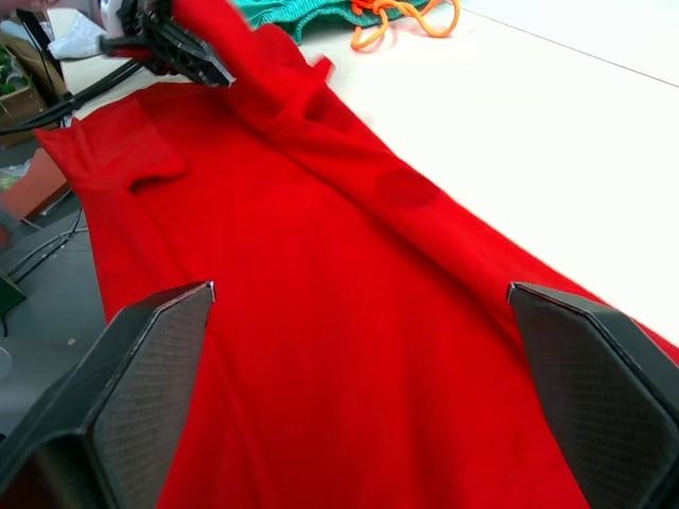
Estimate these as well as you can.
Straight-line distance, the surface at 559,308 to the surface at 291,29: 38.4 centimeters.
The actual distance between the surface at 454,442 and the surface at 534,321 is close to 9.0 centimeters.
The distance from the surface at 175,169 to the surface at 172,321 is 23.2 centimeters.
